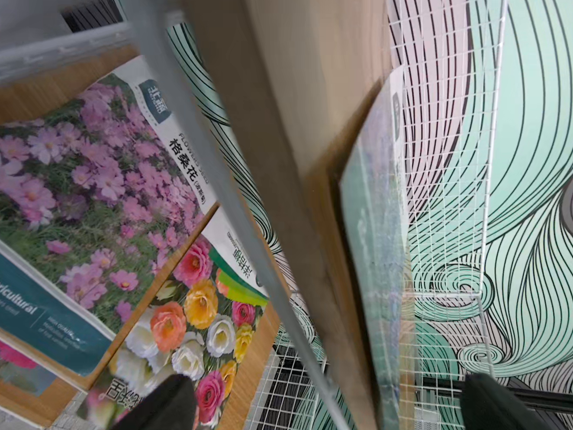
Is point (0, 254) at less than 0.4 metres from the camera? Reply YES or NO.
YES

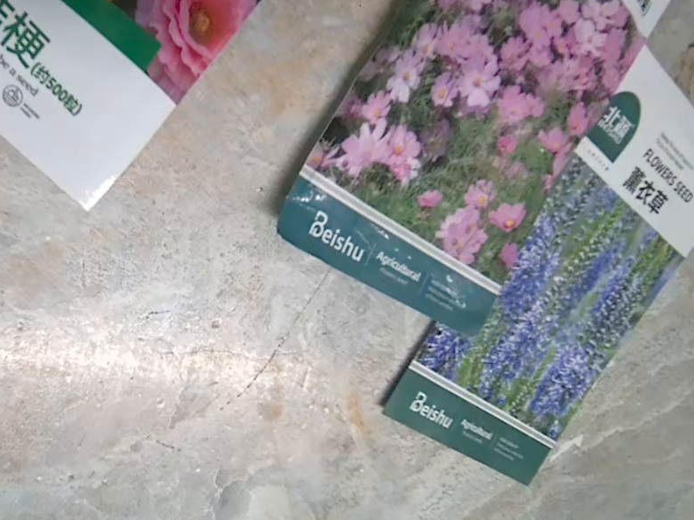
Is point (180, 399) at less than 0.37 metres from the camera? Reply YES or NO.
YES

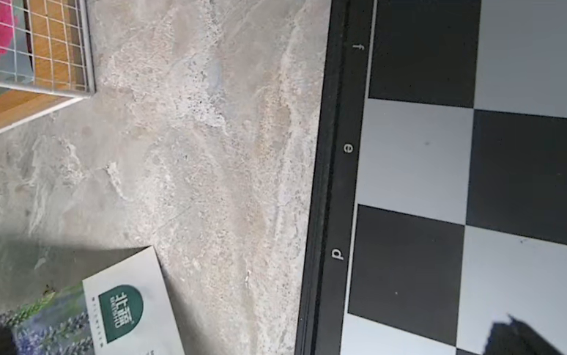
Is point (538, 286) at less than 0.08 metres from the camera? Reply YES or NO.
NO

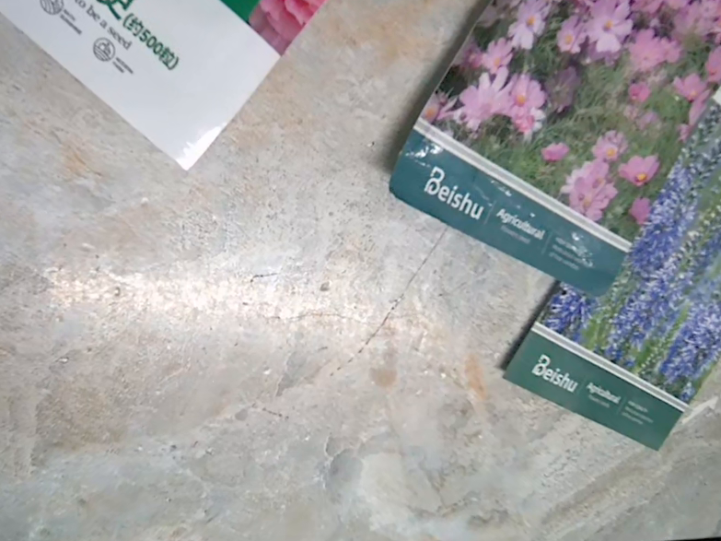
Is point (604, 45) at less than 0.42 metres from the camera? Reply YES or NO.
YES

